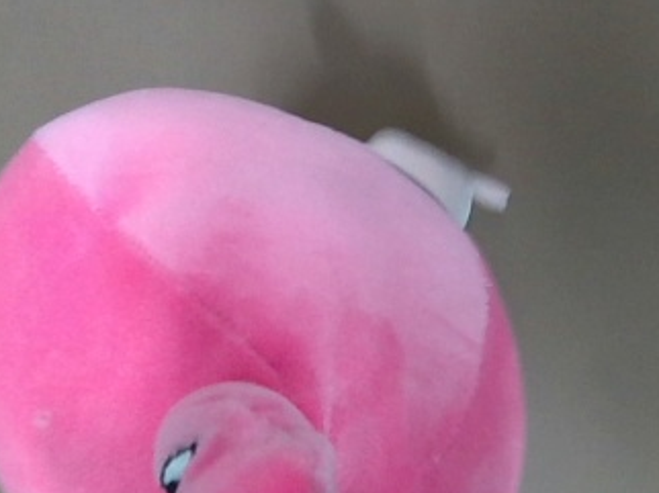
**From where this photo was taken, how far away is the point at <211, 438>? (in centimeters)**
12.7 cm

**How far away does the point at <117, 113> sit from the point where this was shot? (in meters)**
0.173 m

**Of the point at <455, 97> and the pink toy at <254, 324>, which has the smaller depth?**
the pink toy at <254, 324>

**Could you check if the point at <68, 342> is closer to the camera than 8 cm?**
no

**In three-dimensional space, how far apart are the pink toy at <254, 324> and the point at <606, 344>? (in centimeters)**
56.5 cm

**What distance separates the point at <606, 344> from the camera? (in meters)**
0.667 m

